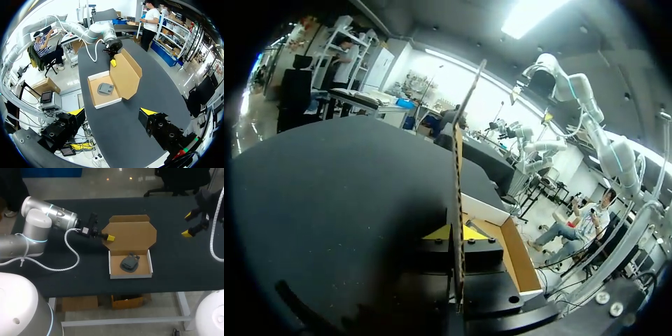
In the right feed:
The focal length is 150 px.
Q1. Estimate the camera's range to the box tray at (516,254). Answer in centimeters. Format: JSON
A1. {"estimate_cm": 24.2}

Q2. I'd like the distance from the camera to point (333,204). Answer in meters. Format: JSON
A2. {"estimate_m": 0.160}

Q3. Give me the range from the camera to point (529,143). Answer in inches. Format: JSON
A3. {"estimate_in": 52.5}

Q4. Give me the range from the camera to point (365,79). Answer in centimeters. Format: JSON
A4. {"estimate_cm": 254.5}

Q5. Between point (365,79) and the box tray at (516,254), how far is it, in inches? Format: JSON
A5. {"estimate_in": 158.5}

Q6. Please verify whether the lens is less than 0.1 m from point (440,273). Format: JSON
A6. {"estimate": true}

